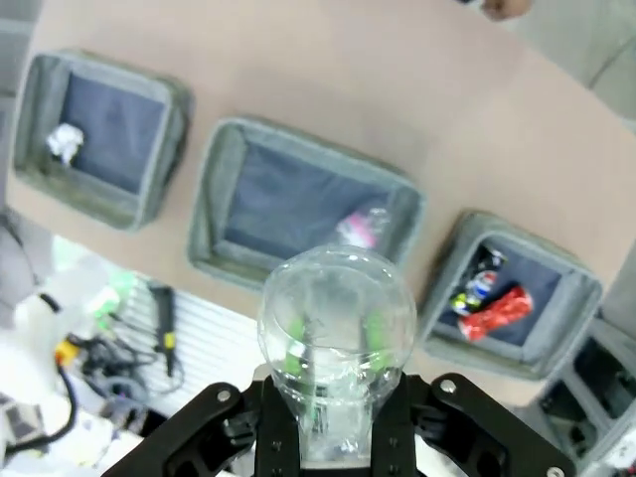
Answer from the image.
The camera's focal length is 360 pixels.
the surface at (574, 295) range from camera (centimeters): 53.6
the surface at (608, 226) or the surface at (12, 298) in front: surface at (608, 226)
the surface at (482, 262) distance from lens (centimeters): 50.3
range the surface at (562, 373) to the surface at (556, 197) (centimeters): 139.4
